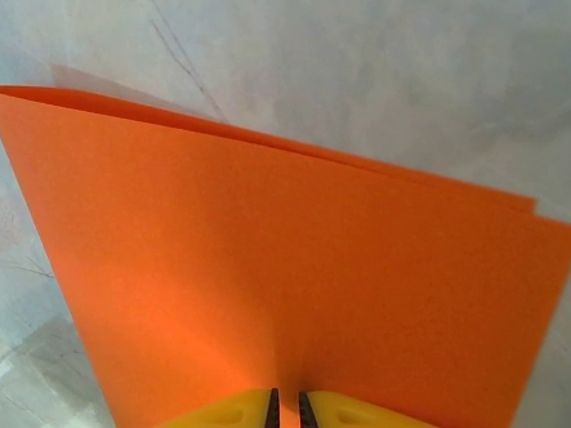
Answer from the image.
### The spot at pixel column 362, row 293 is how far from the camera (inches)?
~2.8 in

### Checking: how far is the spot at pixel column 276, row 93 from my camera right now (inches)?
~2.5 in

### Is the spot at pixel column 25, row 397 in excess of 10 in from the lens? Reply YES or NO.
NO

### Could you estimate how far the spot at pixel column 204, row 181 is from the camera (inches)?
~3.0 in

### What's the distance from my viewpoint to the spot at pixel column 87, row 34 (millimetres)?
~78 mm

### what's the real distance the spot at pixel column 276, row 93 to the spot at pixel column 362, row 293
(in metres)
~0.029 m

